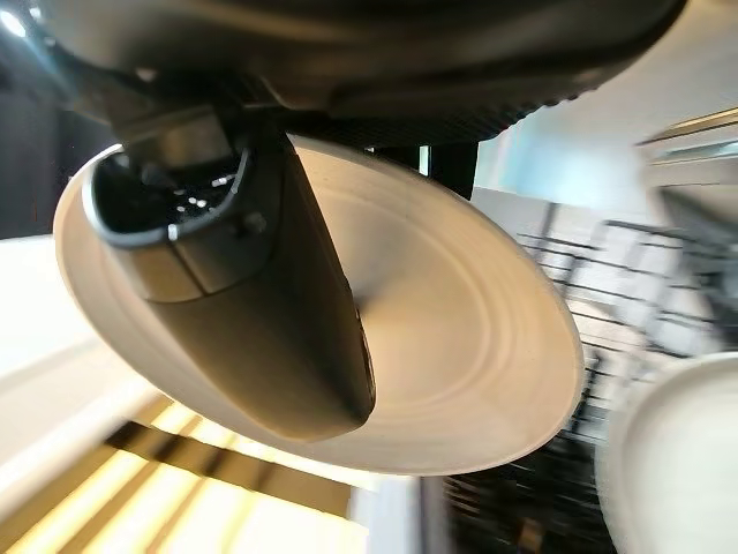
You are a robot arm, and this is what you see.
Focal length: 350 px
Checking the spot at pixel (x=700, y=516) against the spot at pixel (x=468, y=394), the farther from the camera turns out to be the spot at pixel (x=700, y=516).
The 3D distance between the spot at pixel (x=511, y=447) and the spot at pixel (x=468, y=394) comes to 3.0 cm.
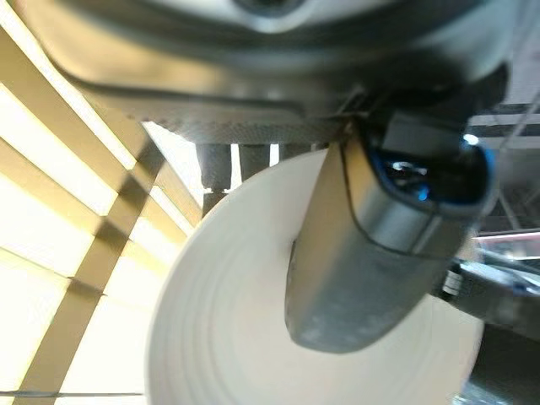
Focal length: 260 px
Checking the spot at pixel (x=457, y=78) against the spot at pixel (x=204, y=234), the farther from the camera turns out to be the spot at pixel (x=204, y=234).
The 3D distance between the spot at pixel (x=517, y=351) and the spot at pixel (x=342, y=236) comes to 13.2 cm.
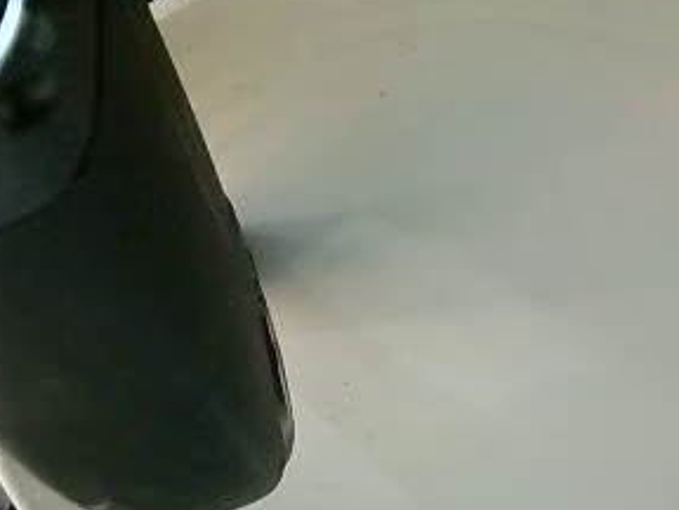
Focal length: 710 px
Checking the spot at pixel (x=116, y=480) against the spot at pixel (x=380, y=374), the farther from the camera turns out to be the spot at pixel (x=380, y=374).
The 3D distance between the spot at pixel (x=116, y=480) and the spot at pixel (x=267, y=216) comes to 5.4 cm.
